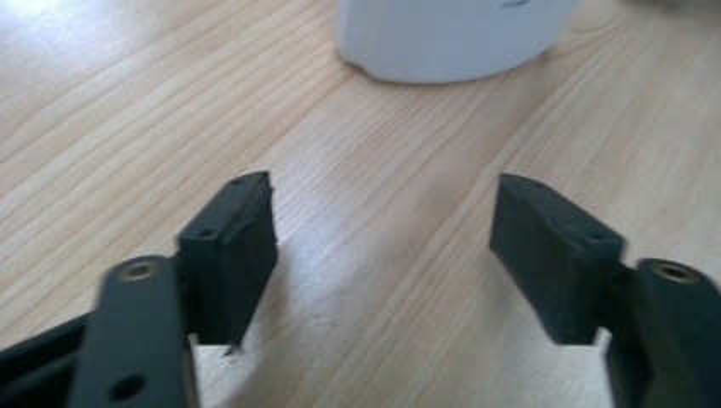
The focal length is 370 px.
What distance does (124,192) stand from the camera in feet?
0.407

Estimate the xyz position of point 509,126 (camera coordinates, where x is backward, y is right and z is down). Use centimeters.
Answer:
(-14.9, 6.1, -3.1)

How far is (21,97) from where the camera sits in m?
0.138

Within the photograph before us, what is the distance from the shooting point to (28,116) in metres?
0.135

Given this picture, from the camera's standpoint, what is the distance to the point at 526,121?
150mm

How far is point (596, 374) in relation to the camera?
0.109m

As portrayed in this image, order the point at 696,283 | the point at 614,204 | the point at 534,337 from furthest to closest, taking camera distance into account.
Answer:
the point at 614,204, the point at 534,337, the point at 696,283

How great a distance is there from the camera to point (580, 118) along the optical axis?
15.3cm

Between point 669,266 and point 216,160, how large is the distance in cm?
12.9

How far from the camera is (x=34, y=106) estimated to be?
0.449 feet

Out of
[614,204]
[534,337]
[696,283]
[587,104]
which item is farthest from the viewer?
[587,104]

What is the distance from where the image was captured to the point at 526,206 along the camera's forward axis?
8.6 centimetres

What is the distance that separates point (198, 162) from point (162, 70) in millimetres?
49

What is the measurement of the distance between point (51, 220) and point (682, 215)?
22.0cm

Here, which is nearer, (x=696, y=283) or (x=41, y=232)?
(x=696, y=283)

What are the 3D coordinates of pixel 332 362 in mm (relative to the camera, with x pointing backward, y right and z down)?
(-106, -8, 46)

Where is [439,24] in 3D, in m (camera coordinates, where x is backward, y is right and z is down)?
(-0.132, 0.029, -0.064)

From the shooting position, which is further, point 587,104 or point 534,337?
point 587,104

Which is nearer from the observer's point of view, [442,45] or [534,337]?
[534,337]

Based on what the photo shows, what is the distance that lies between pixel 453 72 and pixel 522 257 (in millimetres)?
91

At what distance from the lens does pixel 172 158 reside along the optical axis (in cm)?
13.1

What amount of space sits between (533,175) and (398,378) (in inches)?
3.49

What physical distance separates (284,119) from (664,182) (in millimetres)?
149
